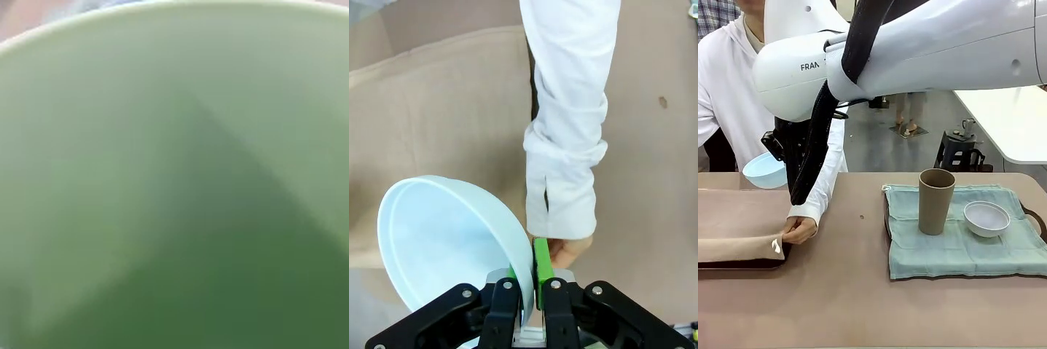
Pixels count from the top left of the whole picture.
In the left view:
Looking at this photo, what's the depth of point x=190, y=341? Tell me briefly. Depth: 14.4 cm.
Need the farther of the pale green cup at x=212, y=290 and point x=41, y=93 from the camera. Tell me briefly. Looks like the pale green cup at x=212, y=290.
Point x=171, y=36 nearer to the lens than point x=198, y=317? yes
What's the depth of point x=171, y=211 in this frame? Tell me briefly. Looks like 12.9 cm.
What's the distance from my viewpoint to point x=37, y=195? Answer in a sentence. The depth is 11.0 cm.
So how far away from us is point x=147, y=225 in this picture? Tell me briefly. Close to 12.9 cm.
